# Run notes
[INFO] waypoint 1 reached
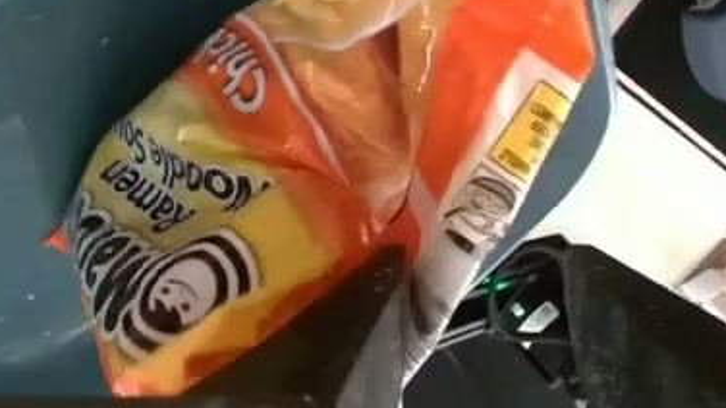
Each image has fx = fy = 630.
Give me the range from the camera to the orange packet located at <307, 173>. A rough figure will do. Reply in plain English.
The camera is 111 millimetres from the orange packet located at <307, 173>.
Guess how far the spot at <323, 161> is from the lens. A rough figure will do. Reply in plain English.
Its depth is about 111 millimetres.
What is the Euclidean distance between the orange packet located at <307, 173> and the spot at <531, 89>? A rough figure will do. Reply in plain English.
Approximately 42 millimetres.
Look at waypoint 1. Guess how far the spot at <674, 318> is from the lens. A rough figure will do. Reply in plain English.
Roughly 74 millimetres.
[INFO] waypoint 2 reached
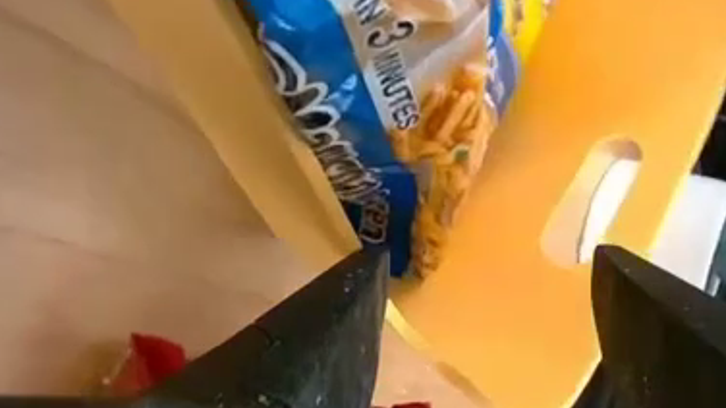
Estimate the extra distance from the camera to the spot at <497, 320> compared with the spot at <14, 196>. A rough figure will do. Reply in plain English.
47 millimetres, approximately.
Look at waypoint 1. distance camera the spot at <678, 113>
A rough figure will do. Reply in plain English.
1734 millimetres, roughly.
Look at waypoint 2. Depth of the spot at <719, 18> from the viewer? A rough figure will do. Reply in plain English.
About 172 millimetres.
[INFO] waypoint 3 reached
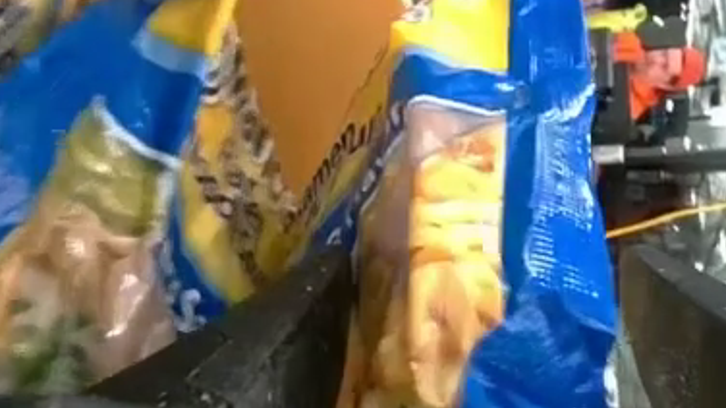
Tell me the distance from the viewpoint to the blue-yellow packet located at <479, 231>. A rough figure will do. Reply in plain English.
92 millimetres or so.
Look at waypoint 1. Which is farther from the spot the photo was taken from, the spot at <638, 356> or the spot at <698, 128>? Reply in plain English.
That's the spot at <698, 128>.
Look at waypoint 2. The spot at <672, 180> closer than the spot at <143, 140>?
nope
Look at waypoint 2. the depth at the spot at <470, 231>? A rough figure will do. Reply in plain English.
I'd say 177 millimetres.
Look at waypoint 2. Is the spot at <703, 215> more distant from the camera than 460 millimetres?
nope
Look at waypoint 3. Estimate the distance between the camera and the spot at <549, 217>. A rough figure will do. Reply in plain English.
92 millimetres or so.
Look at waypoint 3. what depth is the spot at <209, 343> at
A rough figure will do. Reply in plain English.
Close to 73 millimetres.
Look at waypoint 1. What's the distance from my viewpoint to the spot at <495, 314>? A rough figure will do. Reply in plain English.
419 millimetres or so.
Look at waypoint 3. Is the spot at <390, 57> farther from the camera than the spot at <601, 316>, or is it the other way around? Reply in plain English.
The spot at <390, 57>, it's more distant.
